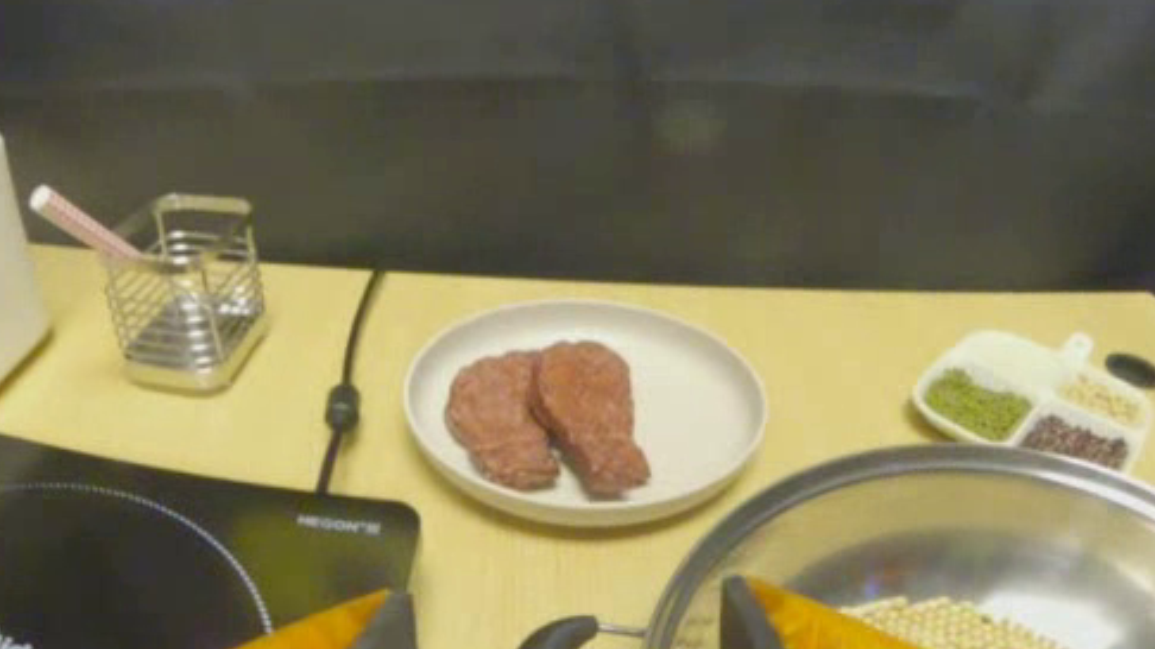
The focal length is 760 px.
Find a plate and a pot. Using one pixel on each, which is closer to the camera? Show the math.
Plate: pixel (697, 388), depth ~ 48.1 cm
Pot: pixel (1044, 538), depth ~ 28.6 cm
Comparison: 28.6 < 48.1
Closer: pot
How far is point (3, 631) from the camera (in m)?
0.183
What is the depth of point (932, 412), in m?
0.439
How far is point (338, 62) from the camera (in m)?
0.580
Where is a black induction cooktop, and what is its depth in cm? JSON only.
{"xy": [32, 574], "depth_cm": 21.5}
